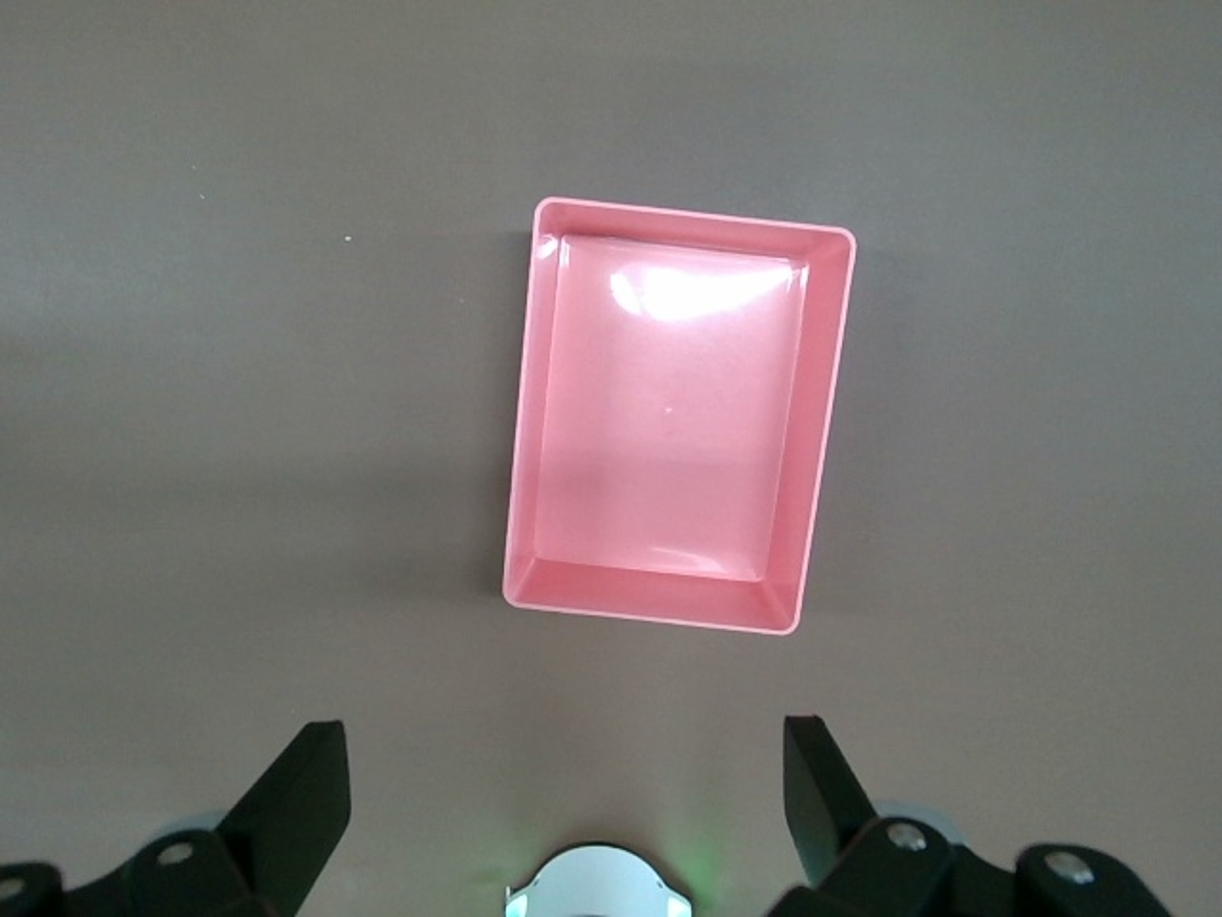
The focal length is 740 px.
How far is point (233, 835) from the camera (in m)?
0.11
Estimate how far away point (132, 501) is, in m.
0.70
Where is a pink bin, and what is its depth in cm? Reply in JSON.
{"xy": [680, 352], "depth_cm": 65.9}
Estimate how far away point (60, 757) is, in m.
0.75
